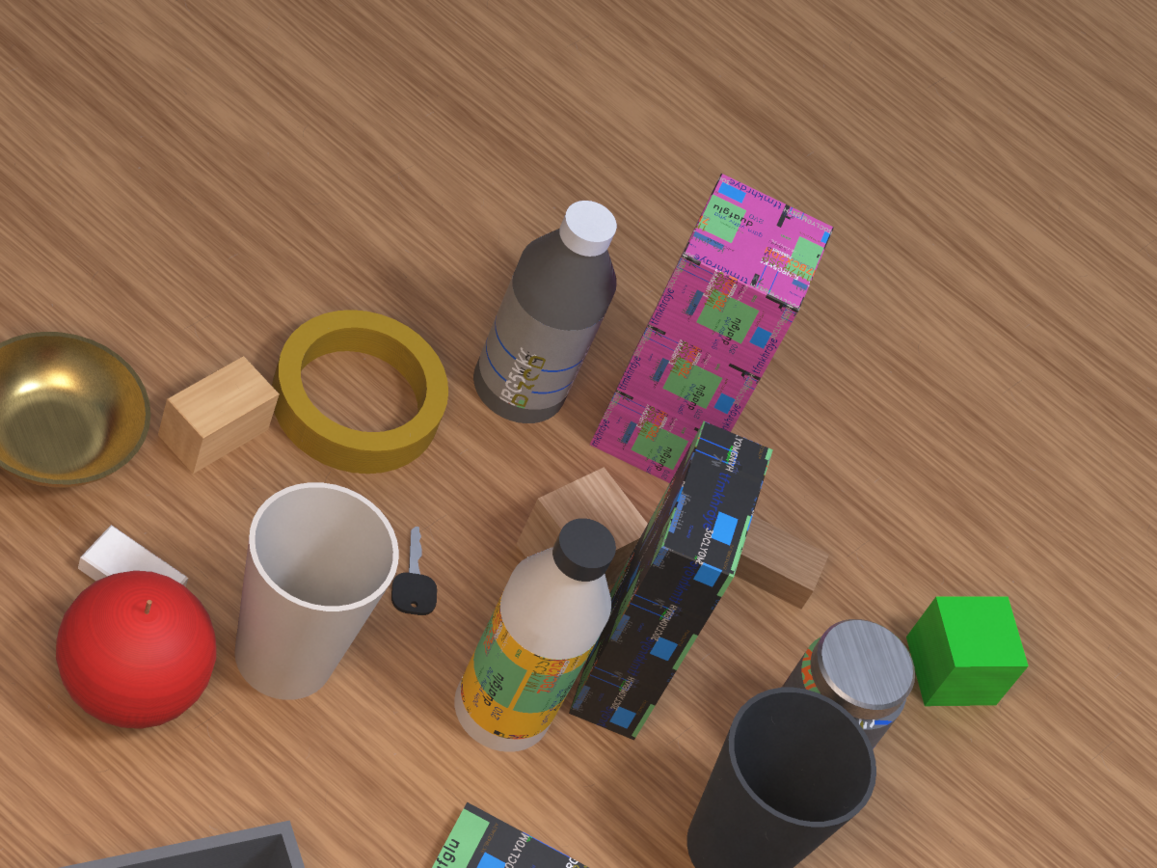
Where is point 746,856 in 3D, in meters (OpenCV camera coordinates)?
(0.090, 0.225, 1.363)

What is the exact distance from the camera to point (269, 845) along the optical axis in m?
1.300

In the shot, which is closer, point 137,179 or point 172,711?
point 172,711

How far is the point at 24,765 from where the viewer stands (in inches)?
52.59

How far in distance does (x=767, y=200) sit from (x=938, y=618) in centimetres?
26.6

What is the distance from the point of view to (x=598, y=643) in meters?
1.439

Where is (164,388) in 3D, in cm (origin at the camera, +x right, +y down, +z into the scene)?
(-24.2, -2.7, 149.7)

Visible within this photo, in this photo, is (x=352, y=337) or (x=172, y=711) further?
(x=352, y=337)

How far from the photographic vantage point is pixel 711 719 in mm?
1469

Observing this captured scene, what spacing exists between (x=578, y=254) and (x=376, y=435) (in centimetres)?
16.0

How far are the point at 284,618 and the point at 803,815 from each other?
31.1 centimetres

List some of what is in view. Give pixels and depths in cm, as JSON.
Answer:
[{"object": "box", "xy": [672, 580], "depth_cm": 132.5}, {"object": "bowl", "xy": [67, 410], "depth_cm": 146.5}]

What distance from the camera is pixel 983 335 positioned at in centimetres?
170.3

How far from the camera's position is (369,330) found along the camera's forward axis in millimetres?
1534

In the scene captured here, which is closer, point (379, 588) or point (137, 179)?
point (379, 588)

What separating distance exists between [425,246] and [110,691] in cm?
41.7

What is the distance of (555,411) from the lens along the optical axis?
5.120 ft

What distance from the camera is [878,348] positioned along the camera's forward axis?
1670 millimetres
